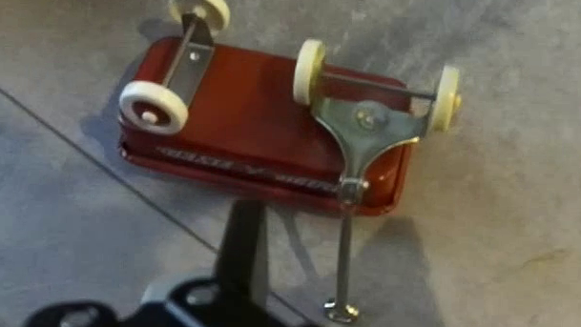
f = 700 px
Prompt: The red trailer toy at <256, 103> is how far from the camera? No need to be exact. Use a full sentence.
Response: Along the camera's viewing axis, the red trailer toy at <256, 103> is 23 cm out.

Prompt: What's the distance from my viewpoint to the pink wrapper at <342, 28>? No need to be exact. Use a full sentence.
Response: I'd need a view that shows the pink wrapper, and this one doesn't.

Prompt: I'd like the distance from the camera to pixel <397, 249>. No need to be exact. Tell me briefly.
Response: The depth of pixel <397, 249> is 24 cm.

